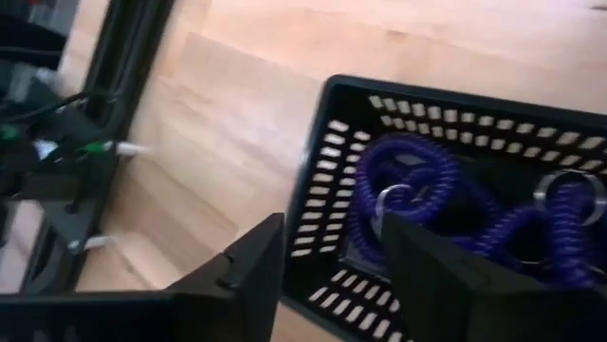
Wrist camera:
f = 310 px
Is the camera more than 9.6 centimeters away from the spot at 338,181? yes
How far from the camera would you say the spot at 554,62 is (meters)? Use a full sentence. In this image, the depth of the spot at 554,62 is roughly 0.145 meters.
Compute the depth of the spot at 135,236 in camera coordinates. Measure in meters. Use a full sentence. In this image, the depth of the spot at 135,236 is roughly 0.300 meters.
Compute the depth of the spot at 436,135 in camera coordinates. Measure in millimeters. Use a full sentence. The depth of the spot at 436,135 is 155 millimeters.
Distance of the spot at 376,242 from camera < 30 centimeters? yes
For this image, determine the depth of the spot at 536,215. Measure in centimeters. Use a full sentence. The spot at 536,215 has a depth from the camera of 12.5 centimeters.
